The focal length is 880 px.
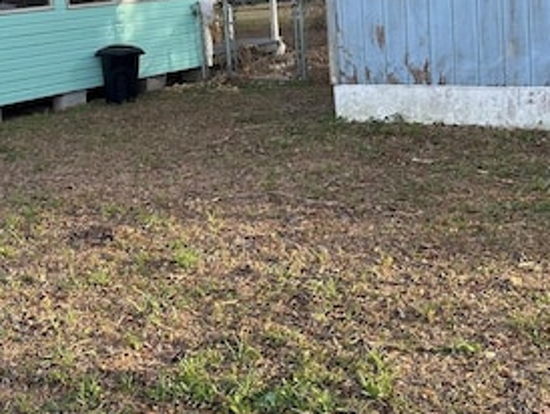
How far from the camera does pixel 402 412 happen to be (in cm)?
297

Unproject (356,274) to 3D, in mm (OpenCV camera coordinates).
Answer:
(362, 301, 4181)

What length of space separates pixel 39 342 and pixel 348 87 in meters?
5.10

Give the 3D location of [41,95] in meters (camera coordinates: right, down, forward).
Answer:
(-2.73, -1.29, 10.05)

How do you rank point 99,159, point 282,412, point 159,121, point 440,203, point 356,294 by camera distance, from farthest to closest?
point 159,121 → point 99,159 → point 440,203 → point 356,294 → point 282,412

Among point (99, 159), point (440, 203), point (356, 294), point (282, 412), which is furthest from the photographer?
point (99, 159)

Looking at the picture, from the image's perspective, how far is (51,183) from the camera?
6.27m

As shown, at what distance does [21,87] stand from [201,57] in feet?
10.9

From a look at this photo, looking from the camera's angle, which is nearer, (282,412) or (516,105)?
(282,412)

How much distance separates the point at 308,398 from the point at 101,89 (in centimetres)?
868

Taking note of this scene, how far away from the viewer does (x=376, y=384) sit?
3.12 metres

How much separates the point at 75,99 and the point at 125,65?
0.75 m

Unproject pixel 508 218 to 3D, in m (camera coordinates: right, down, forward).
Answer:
(1.24, 0.05, 5.00)

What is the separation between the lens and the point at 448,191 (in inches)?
220

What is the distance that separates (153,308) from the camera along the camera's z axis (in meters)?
3.82

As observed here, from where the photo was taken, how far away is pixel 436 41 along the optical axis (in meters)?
7.50

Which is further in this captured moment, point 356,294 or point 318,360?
point 356,294

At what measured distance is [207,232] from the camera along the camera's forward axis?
4.91m

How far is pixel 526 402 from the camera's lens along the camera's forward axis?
3.03 metres

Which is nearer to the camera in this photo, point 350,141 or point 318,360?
point 318,360

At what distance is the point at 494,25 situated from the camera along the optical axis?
722 cm

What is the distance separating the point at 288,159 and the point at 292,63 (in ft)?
23.5

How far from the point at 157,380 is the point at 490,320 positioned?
1341 mm
